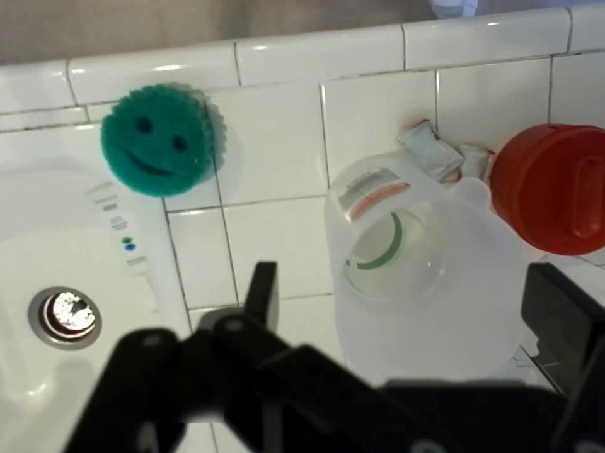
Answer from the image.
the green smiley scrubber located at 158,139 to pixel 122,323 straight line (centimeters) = 42
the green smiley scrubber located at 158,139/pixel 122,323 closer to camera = green smiley scrubber located at 158,139
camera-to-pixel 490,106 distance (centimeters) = 44
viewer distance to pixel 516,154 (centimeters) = 43
